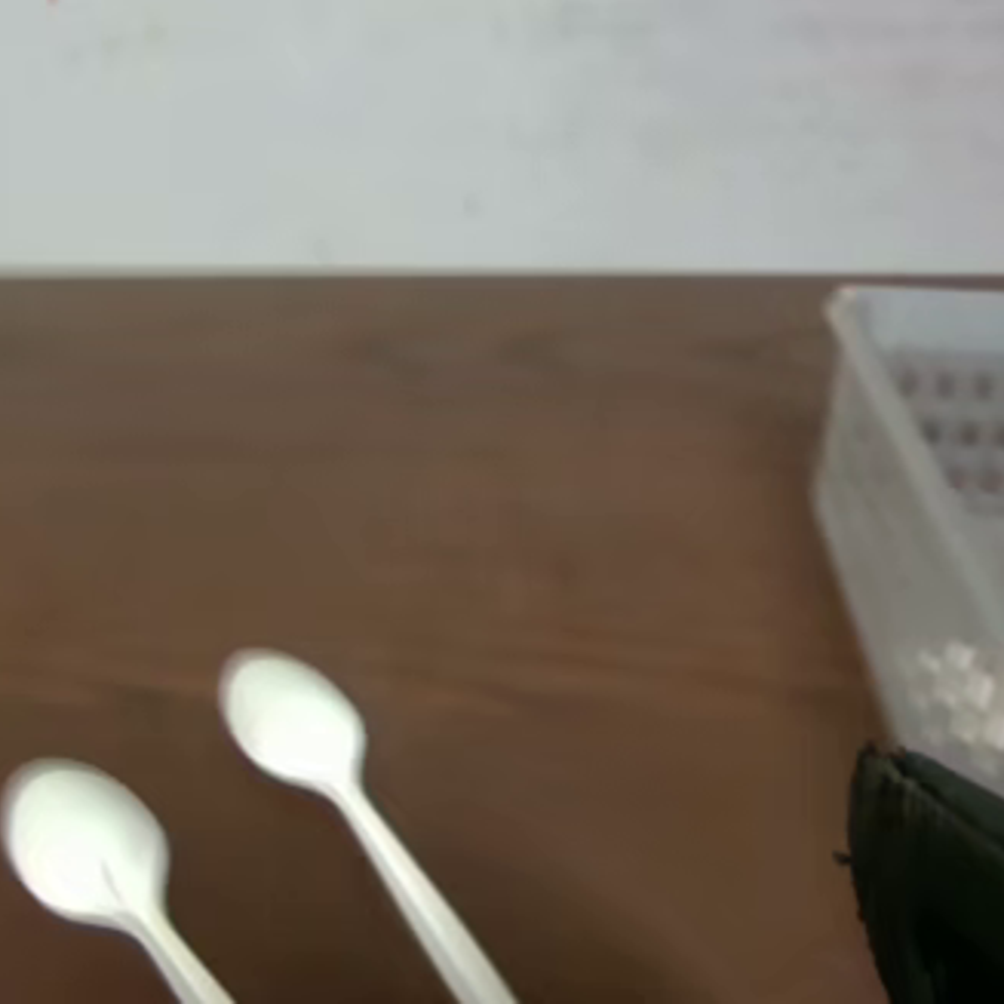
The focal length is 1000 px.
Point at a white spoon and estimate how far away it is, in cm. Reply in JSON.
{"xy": [81, 836], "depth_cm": 27.8}
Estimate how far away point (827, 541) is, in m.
0.389
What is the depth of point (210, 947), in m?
0.253
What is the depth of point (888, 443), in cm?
30.9
